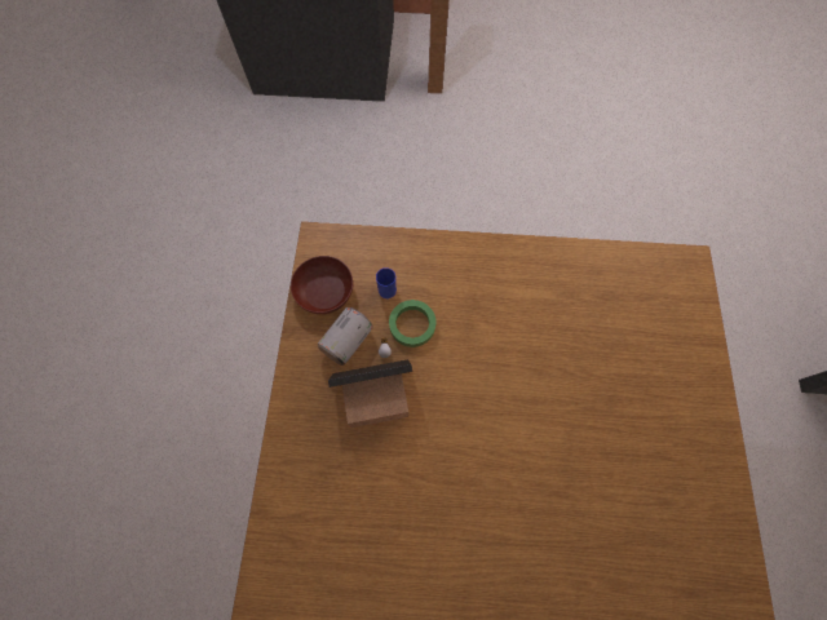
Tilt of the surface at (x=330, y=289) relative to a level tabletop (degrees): 0
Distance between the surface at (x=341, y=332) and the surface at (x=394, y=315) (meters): 0.133
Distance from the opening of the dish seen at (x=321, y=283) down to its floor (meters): 0.042
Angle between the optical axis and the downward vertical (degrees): 21
